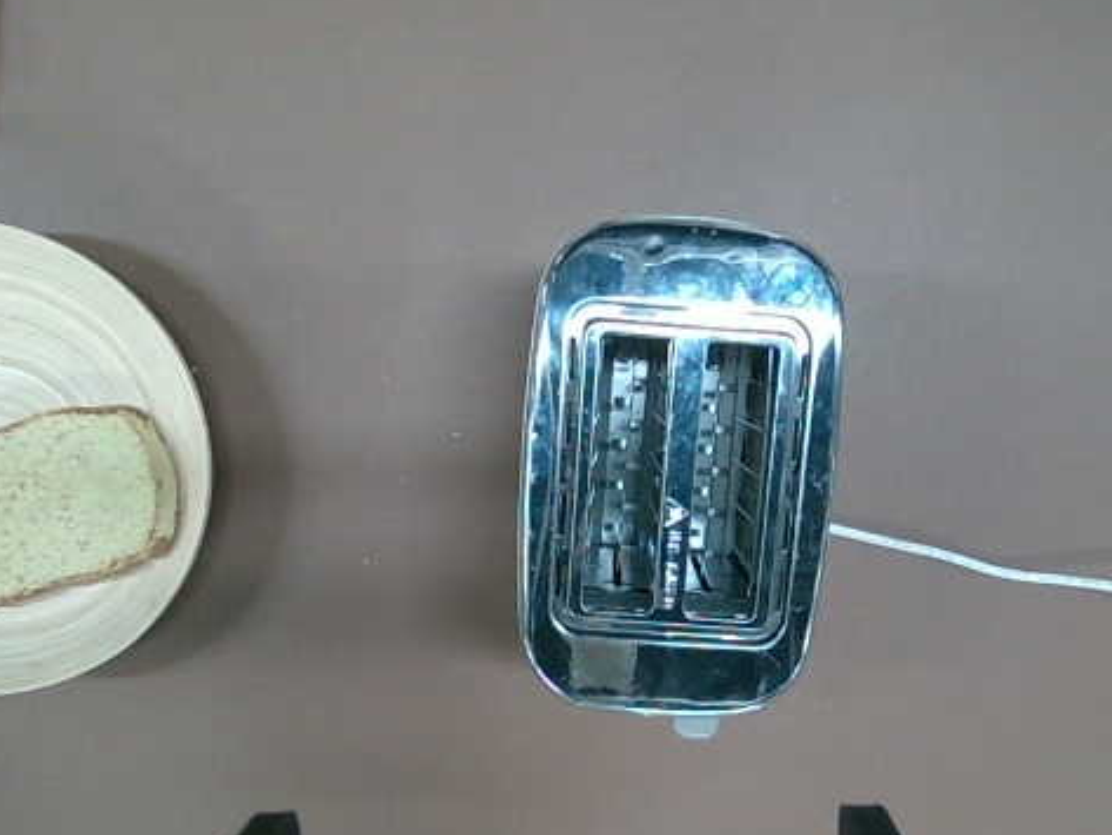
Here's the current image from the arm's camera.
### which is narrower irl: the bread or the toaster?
bread

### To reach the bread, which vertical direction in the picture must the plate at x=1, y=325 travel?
down

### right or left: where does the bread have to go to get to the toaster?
right

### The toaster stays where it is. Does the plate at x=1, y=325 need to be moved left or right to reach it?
right

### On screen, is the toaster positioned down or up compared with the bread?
up

